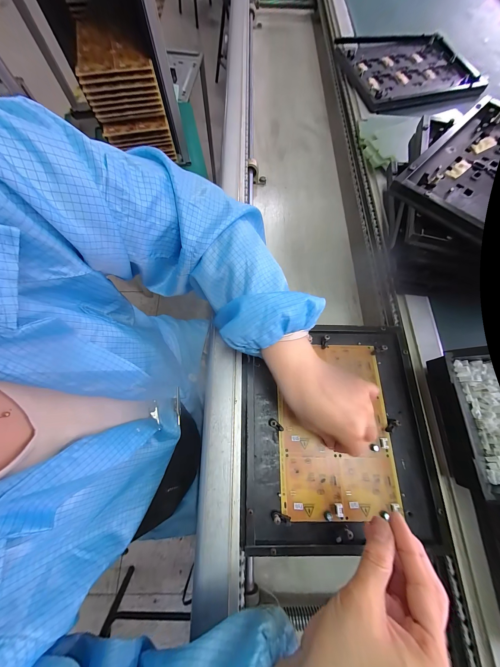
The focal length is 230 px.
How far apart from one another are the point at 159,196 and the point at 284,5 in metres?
1.279

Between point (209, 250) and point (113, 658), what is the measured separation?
0.380m

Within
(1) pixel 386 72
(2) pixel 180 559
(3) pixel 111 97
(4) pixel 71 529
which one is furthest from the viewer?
(2) pixel 180 559

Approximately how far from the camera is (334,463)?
0.282 meters

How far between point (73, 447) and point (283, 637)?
9.56 inches

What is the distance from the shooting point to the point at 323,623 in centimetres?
15.9

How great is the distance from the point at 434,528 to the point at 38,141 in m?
0.501

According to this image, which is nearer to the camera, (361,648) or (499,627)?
(361,648)

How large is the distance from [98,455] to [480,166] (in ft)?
1.790

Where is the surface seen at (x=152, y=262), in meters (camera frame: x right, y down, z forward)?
(-0.105, -0.077, 0.246)

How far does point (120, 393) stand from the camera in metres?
0.223

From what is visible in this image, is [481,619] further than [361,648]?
Yes

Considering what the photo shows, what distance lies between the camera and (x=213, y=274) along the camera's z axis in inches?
9.62

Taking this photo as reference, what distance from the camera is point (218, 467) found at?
27.1 cm

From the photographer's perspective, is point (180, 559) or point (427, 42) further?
point (180, 559)

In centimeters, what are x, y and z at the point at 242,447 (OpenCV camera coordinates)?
(-1.0, 14.5, 28.7)

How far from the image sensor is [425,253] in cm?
29.0

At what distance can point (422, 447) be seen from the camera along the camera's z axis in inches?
11.37

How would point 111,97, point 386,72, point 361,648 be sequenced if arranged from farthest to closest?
point 386,72 > point 111,97 > point 361,648

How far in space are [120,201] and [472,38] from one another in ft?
3.669

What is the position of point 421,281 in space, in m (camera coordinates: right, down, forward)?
(0.252, -0.077, 0.337)

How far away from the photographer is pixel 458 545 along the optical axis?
0.256m

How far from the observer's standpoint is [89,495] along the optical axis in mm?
211
